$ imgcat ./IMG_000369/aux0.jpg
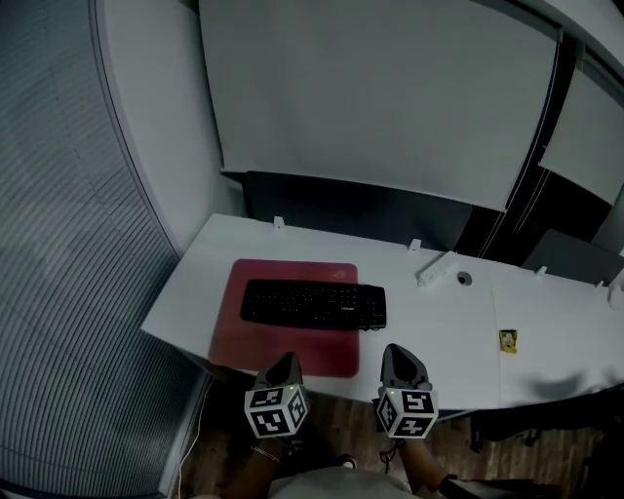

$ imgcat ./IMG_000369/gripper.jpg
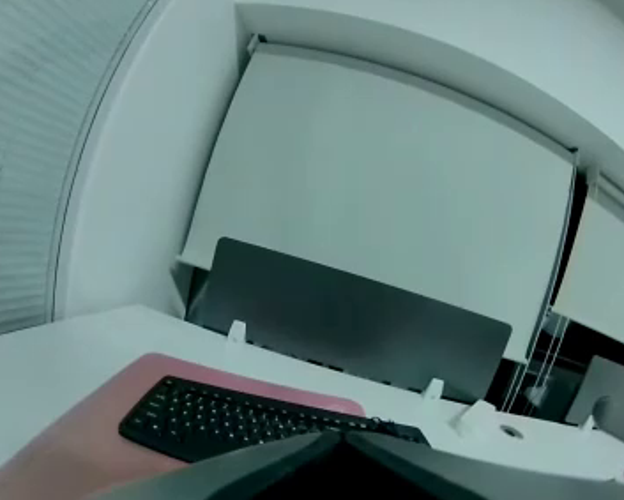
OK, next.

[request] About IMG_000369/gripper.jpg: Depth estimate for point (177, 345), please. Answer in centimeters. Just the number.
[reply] 54
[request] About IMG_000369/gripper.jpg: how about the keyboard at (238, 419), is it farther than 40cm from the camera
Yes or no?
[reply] no
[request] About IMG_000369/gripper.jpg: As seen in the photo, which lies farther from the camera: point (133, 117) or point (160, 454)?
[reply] point (133, 117)
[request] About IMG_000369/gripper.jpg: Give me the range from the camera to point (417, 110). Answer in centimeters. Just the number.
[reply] 82
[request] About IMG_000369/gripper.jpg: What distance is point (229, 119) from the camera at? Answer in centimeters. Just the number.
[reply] 88
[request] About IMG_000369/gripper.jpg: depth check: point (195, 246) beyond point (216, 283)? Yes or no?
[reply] yes
